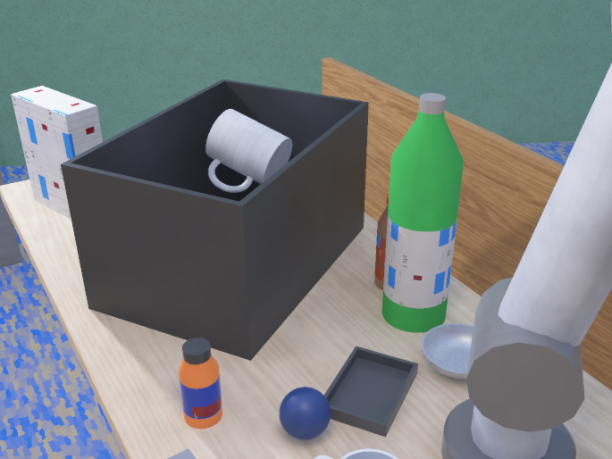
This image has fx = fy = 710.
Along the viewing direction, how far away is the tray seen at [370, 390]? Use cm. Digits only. 84.5
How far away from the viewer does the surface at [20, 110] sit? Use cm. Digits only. 119.5
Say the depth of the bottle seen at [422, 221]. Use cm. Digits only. 86.3
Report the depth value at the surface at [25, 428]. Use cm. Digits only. 196.5
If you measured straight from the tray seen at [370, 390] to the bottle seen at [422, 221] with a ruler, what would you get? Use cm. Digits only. 21.3
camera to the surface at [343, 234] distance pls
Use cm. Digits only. 111.2
